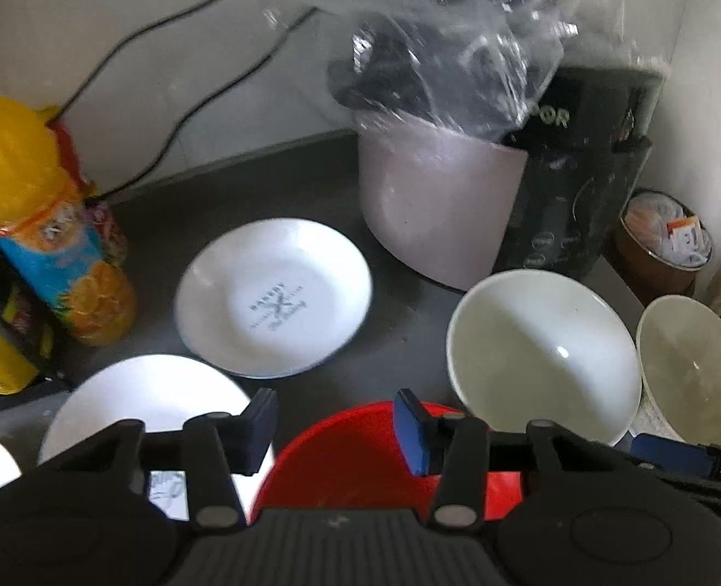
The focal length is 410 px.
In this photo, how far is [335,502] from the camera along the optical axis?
0.238 metres

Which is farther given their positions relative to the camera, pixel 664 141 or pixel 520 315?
pixel 664 141

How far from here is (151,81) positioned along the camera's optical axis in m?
0.333

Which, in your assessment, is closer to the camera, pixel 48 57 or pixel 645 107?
pixel 645 107

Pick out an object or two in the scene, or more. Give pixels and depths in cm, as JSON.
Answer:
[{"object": "orange juice bottle", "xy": [41, 221], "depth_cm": 22.4}, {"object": "red bowl", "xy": [358, 461], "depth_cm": 24.2}, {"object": "large white plate", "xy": [140, 407], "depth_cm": 29.3}, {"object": "small white plate", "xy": [273, 295], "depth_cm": 37.2}]

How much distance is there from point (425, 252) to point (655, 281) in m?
0.564

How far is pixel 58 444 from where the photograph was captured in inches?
9.76

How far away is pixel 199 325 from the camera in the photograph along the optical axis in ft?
1.102

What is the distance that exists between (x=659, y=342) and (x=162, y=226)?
0.541m

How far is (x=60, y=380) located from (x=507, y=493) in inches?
14.69

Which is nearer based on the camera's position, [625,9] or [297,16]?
[625,9]

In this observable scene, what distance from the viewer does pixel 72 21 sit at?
242 mm

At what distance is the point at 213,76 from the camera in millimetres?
361

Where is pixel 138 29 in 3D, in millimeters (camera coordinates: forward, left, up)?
(285, 207, 255)

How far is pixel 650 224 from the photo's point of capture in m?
0.624

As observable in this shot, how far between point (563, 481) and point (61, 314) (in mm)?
372

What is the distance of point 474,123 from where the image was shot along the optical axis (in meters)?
0.199

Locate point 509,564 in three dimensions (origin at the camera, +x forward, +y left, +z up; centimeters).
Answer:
(4.7, -2.2, -3.9)
